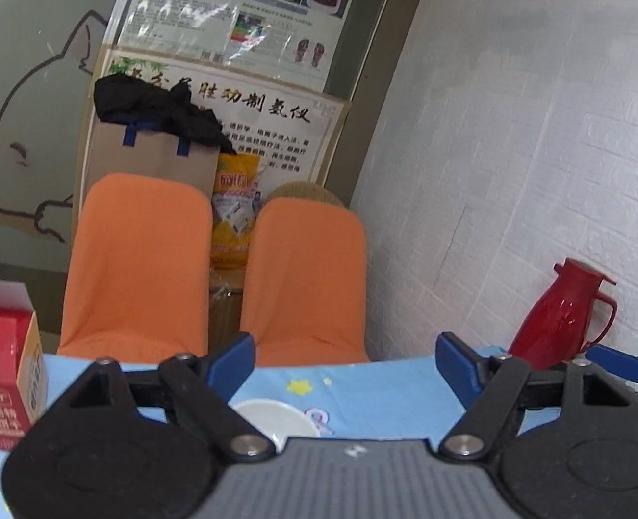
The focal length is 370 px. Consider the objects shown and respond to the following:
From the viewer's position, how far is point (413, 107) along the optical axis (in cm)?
116.1

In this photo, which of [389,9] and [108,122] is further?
[389,9]

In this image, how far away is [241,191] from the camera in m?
1.229

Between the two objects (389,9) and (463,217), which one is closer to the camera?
(463,217)

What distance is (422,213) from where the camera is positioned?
1082mm

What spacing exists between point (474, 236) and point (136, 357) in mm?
893

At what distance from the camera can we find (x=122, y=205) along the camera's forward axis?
762 millimetres

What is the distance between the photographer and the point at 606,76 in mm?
531

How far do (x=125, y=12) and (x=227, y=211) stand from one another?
803mm

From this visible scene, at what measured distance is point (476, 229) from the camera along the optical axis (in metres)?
0.877

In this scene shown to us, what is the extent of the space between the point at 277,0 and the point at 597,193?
3.773ft

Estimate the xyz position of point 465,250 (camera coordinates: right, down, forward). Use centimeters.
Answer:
(38.6, -2.2, 91.1)

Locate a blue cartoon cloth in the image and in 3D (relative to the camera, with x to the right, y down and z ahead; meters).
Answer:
(376, 389), at (0.089, 0.210, 0.560)

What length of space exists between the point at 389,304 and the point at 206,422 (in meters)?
1.150

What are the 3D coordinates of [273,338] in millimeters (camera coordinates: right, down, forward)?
(-127, 215, 981)

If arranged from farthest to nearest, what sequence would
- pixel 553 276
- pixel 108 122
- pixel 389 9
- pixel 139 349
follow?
pixel 389 9, pixel 108 122, pixel 139 349, pixel 553 276

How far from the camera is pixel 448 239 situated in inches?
38.14

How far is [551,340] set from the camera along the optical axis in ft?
1.791
